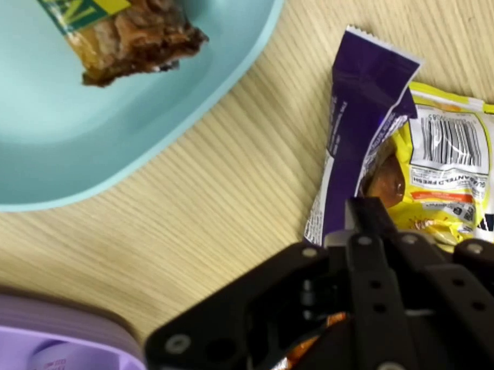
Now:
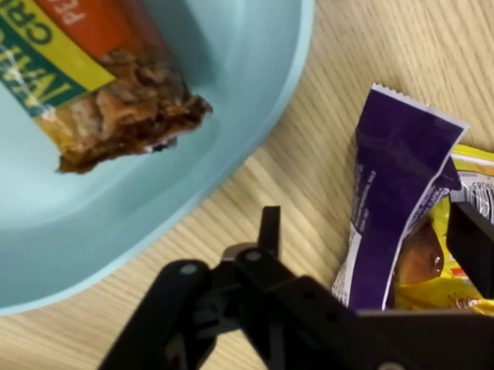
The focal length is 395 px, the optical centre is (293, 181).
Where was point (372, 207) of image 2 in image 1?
[343, 134]
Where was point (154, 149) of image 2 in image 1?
[161, 68]
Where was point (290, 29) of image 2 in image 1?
out of view
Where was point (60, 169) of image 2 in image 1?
[83, 83]
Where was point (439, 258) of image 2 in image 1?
[401, 183]
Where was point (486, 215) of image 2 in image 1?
[438, 142]
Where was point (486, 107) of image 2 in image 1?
[446, 52]
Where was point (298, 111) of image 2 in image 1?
[281, 48]
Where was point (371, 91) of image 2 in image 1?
[345, 32]
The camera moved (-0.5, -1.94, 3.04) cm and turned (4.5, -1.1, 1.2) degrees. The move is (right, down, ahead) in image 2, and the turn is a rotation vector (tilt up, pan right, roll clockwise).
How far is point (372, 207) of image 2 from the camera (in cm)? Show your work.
Same point in image 1: (343, 134)
Lens distortion: small
Without the rotation = (343, 134) rotated by (-4.5, 1.1, -1.2) degrees = (350, 164)
Shift in y = 164 − 207 = -43 px
Pixels from centre = 164 − 181 = -17 px
Depth = (focal length × move down − pixels from centre × move ahead) ÷ shift = (395 × (-1.94) − (-17) × 3.04) ÷ (-43) = (-766.3 − (-51.68)) ÷ (-43) = -714.62 ÷ (-43) = 16.6 cm
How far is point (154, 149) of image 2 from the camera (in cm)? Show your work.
Same point in image 1: (161, 68)
Lens distortion: small
Without the rotation = (161, 68) rotated by (-4.5, 1.1, -1.2) degrees = (170, 104)
Shift in y = 104 − 149 = -45 px
Pixels from centre = 104 − 181 = -77 px
Depth = (focal length × move down − pixels from centre × move ahead) ÷ shift = (395 × (-1.94) − (-77) × 3.04) ÷ (-45) = (-766.3 − (-234.08)) ÷ (-45) = -532.22 ÷ (-45) = 11.8 cm
